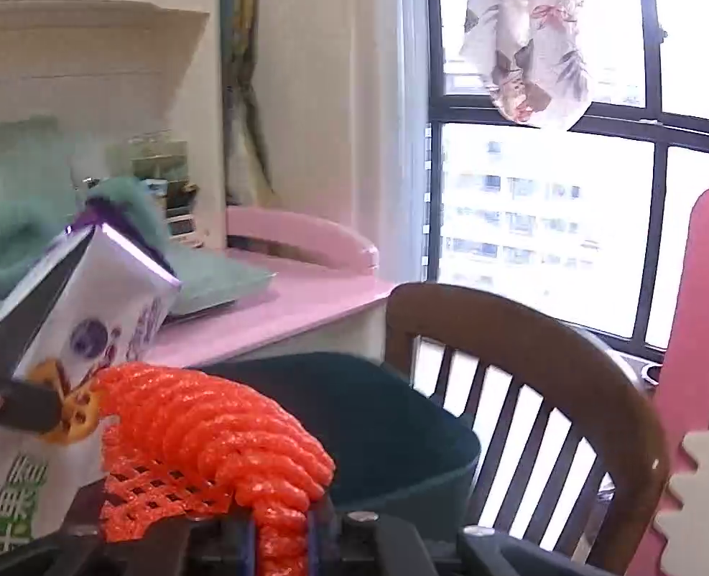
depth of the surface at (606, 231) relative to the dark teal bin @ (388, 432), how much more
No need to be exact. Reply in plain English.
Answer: The surface at (606, 231) sits deeper in the scene than the dark teal bin @ (388, 432), by 1741 millimetres.
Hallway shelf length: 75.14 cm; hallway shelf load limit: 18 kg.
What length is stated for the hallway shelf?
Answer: The stated length of the hallway shelf is 75.14 cm.
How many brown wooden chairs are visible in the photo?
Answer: One brown wooden chair is visible.
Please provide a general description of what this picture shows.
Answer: The picture shows an indoor scene viewed from a gripper, with a red-orange woven object and a carton in the foreground, an open bin, a chair, a desk surface and a bright window.
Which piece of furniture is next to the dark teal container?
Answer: A brown wooden chair is next to the dark teal container.
